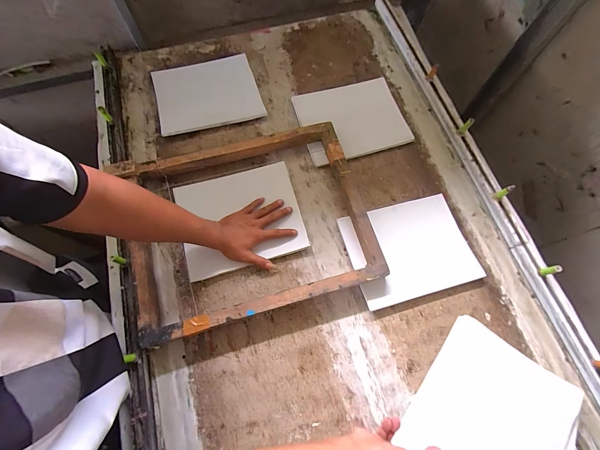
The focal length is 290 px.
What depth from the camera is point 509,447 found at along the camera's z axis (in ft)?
1.554

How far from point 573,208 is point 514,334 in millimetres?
539

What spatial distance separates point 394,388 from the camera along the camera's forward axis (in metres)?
0.567

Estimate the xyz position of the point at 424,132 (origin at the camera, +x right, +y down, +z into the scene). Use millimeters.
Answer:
(327, -244, 765)

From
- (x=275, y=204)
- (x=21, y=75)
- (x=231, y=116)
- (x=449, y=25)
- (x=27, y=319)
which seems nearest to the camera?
(x=27, y=319)

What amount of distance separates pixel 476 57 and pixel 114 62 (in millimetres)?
1195

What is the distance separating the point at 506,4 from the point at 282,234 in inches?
39.30

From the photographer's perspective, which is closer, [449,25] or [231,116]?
[231,116]

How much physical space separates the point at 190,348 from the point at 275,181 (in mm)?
407

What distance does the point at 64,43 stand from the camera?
0.925 meters

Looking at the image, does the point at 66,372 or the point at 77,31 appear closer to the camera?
the point at 66,372

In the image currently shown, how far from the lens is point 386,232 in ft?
2.174

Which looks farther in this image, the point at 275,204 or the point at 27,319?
the point at 275,204

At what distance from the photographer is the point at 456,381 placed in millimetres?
527

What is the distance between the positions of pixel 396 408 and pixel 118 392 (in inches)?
18.91

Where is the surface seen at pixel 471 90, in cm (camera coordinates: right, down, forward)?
(67.4, -53.1, 114.8)

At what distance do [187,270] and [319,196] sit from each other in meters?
0.343

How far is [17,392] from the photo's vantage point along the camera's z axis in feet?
0.881

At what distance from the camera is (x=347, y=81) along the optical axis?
0.799m

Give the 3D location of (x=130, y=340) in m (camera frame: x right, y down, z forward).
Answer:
(-0.320, 0.217, 0.547)

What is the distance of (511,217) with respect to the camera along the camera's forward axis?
0.662 metres

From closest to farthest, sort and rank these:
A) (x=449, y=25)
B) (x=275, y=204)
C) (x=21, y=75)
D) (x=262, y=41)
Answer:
(x=275, y=204) < (x=262, y=41) < (x=21, y=75) < (x=449, y=25)

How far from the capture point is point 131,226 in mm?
456
